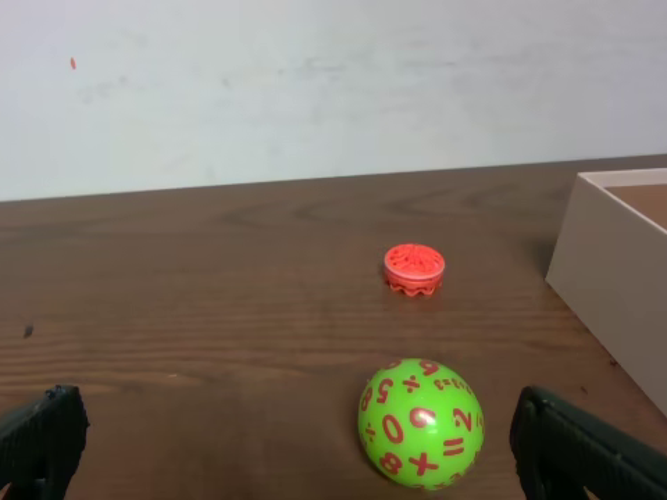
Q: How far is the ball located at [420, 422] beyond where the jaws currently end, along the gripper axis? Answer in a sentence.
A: Ignoring sideways offset, the ball located at [420, 422] is ahead of the fingertips along the tool axis by 8.5 cm.
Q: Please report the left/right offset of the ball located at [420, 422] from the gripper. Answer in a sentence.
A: Compared with the fingertips, the ball located at [420, 422] sits off to the side by 6.2 cm to the right.
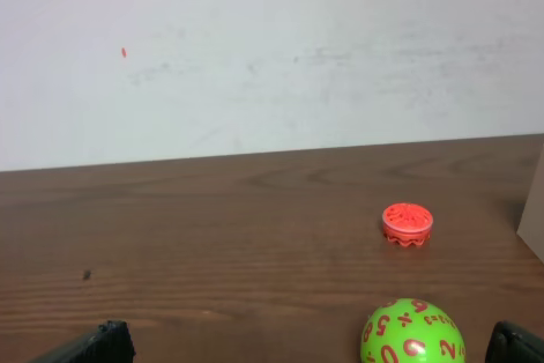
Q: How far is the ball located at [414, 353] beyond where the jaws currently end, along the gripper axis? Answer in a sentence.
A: Ignoring sideways offset, the ball located at [414, 353] is ahead of the fingertips along the tool axis by 8.4 cm.
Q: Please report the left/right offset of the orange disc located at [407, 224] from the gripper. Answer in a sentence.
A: Compared with the fingertips, the orange disc located at [407, 224] sits off to the side by 10.5 cm to the right.
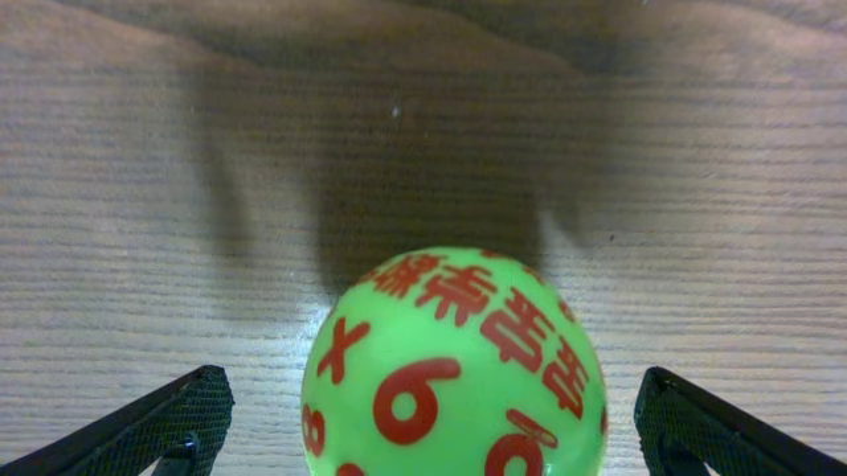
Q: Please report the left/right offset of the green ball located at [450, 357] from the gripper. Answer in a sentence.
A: Compared with the fingertips, the green ball located at [450, 357] sits off to the side by 0.5 cm to the right.
